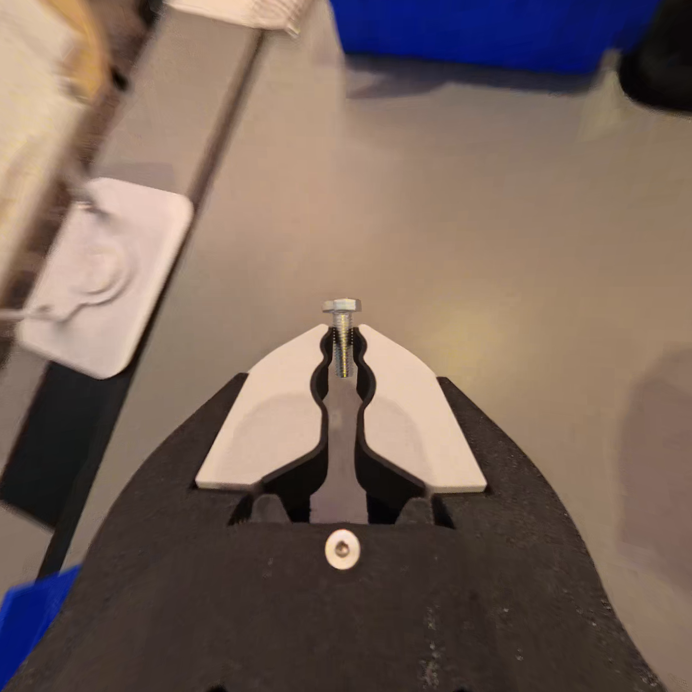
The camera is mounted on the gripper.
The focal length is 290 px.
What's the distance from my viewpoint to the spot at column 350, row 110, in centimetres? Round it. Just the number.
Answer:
33
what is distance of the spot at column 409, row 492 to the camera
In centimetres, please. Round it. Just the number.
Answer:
7
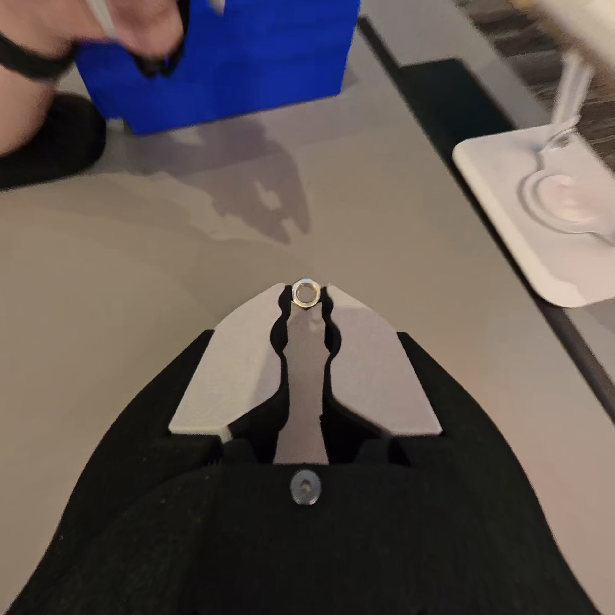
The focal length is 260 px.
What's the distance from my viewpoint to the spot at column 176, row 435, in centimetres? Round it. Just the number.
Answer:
6
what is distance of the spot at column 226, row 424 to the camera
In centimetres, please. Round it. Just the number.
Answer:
6
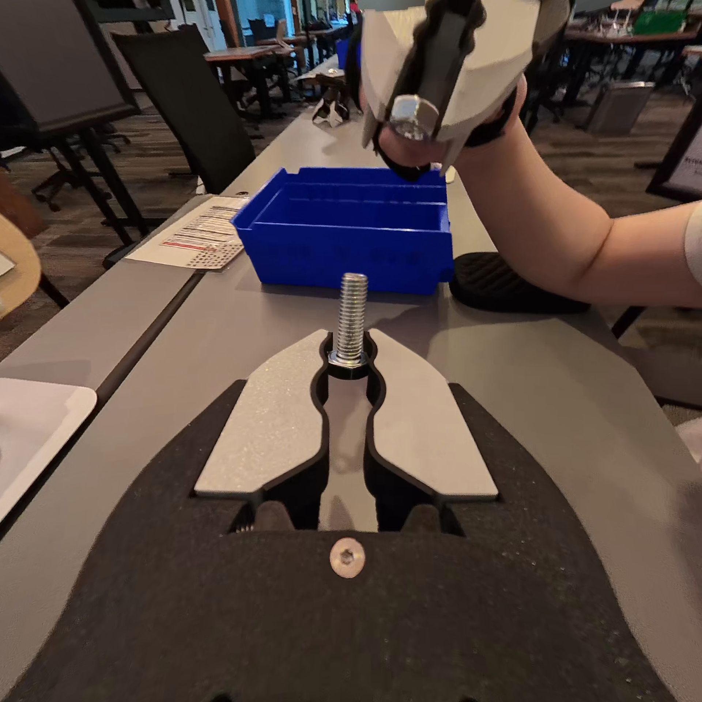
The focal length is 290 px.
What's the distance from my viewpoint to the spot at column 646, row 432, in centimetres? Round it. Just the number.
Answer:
28
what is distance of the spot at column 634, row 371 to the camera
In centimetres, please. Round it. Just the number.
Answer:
32
